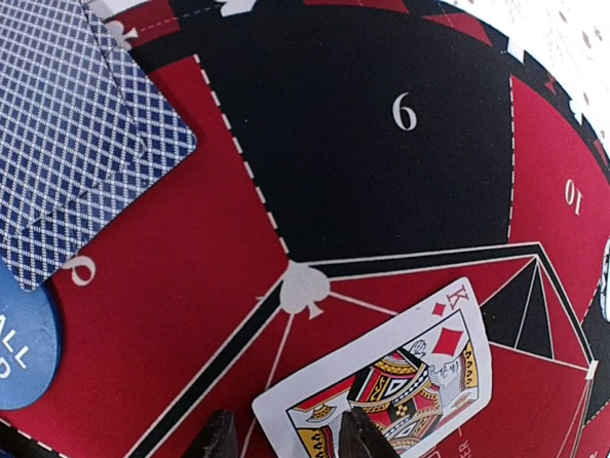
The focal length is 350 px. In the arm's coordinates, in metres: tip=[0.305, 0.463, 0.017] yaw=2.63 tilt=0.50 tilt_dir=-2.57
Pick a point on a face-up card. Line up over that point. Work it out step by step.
Face-up card: pixel (417, 372)
Spot straight below the gripper: (284, 417)
Offset right in the picture ~ 0.048 m
Offset up in the picture ~ 0.007 m
Picture right, in the arm's axes = (cos(yaw), sin(yaw)) = (cos(2.63), sin(2.63)) = (-0.872, 0.490)
Picture up, in the arm's axes = (-sin(yaw), cos(yaw)) = (-0.490, -0.872)
Move = offset right * picture right + offset up * picture up = 0.048 * (-0.872, 0.490) + 0.007 * (-0.490, -0.872) = (-0.045, 0.017) m
New position = tip + move = (0.305, 0.463) + (-0.045, 0.017) = (0.260, 0.480) m
Length of the move = sqrt((-0.045)**2 + 0.017**2) = 0.048 m
Lined up already (within 0.02 m)? 0.048 >= 0.02, so no
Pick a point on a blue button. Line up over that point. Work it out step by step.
Blue button: pixel (6, 328)
Spot straight below the gripper: (284, 417)
Offset right in the picture ~ -0.079 m
Offset up in the picture ~ 0.031 m
Picture right, in the arm's axes = (cos(yaw), sin(yaw)) = (cos(2.63), sin(2.63)) = (-0.872, 0.490)
Picture up, in the arm's axes = (-sin(yaw), cos(yaw)) = (-0.490, -0.872)
Move = offset right * picture right + offset up * picture up = -0.079 * (-0.872, 0.490) + 0.031 * (-0.490, -0.872) = (0.054, -0.066) m
New position = tip + move = (0.305, 0.463) + (0.054, -0.066) = (0.359, 0.397) m
Length of the move = sqrt(0.054**2 + (-0.066)**2) = 0.085 m
Lined up already (within 0.02 m)? 0.085 >= 0.02, so no
